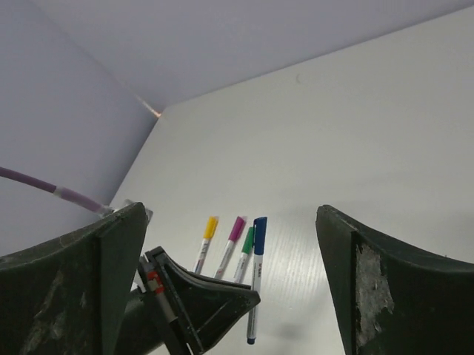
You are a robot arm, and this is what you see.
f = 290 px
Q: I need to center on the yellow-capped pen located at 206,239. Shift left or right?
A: Left
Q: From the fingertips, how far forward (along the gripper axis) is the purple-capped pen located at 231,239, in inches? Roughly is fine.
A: Approx. 5in
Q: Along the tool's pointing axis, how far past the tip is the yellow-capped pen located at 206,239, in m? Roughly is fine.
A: Approx. 0.14m
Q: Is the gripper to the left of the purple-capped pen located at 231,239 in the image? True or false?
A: False
